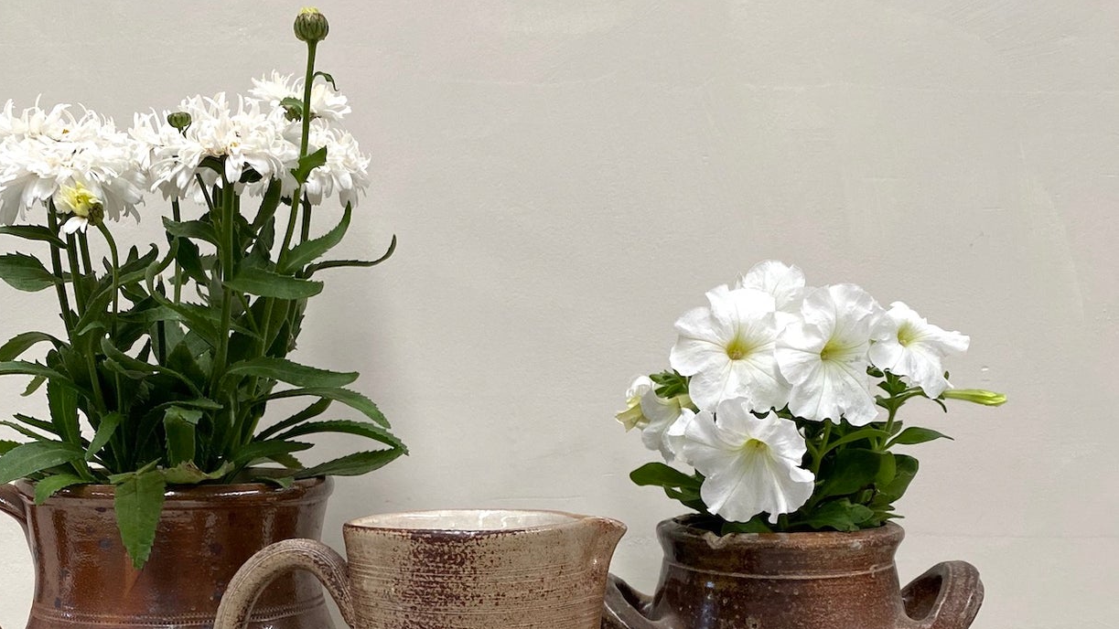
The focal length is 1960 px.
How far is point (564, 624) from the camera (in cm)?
80.9
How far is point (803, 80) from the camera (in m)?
1.049
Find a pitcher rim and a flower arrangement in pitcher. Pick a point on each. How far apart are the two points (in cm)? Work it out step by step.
Pitcher rim: pixel (180, 491), depth ≈ 89.7 cm
Flower arrangement in pitcher: pixel (177, 299), depth ≈ 89.7 cm
Difference across the image ≈ 8.8 cm
Depth difference = 89.7 − 89.7 = 0.0 cm
Distance = √(difference across the image² + depth difference²) = √(8.8² + 0.0²) = 8.8 cm
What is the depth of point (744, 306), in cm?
88.5
